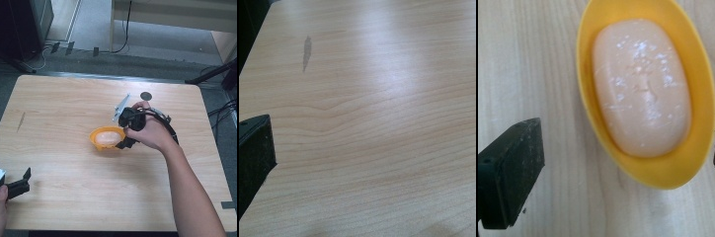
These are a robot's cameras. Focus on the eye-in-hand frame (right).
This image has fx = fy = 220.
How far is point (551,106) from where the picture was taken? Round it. 18 centimeters.
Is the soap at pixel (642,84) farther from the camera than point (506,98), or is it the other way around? The more distant is point (506,98).
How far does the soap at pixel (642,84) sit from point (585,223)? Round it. Approximately 12 centimeters.
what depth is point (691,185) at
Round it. 17 centimeters from the camera.
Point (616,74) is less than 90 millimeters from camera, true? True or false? False
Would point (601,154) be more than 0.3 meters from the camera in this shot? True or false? False
